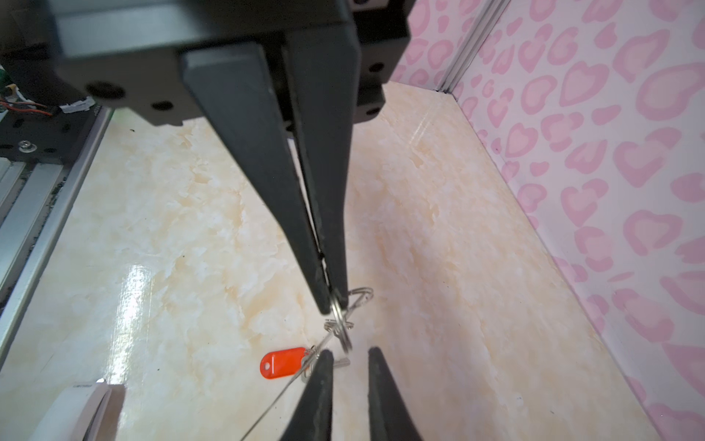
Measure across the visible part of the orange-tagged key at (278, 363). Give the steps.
Real size ≈ 4.0 cm
Edges: (260, 367), (301, 360)
Size in the image = √((301 - 260)² + (367 - 360)²) = 42 px
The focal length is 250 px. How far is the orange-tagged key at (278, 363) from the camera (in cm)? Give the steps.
Depth = focal length · real size / size in the image = 250 · 4.0 / 42 = 23.8 cm
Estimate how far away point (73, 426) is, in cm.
16.6
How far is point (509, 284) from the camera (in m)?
0.396
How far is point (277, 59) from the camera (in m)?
0.070
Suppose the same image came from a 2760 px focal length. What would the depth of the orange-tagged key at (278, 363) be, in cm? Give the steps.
Depth = focal length · real size / size in the image = 2760 · 4.0 / 42 = 262.9 cm
